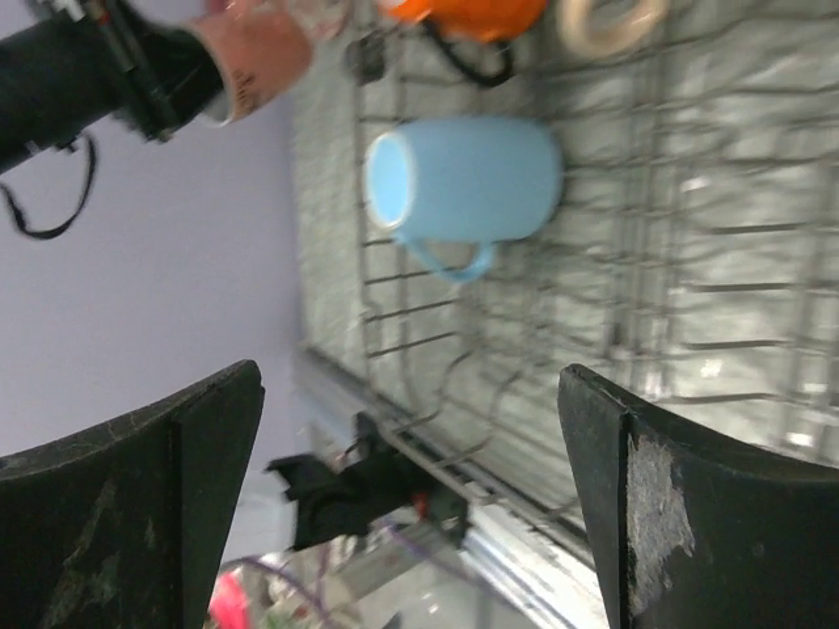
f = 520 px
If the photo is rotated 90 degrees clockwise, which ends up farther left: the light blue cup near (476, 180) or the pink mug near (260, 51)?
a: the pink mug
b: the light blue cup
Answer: b
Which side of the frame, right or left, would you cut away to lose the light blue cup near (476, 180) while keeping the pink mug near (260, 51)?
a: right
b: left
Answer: a
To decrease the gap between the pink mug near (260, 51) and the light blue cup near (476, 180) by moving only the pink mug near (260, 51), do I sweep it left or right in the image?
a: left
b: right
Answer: b
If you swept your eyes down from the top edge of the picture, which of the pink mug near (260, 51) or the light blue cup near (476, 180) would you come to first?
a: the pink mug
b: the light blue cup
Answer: a
